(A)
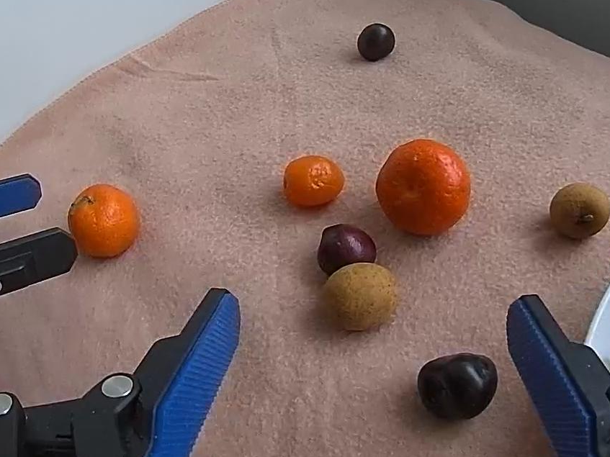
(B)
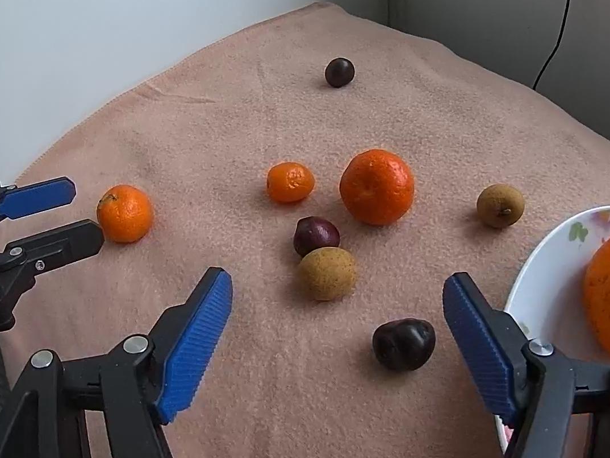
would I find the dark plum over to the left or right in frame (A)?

right

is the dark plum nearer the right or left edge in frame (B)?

right

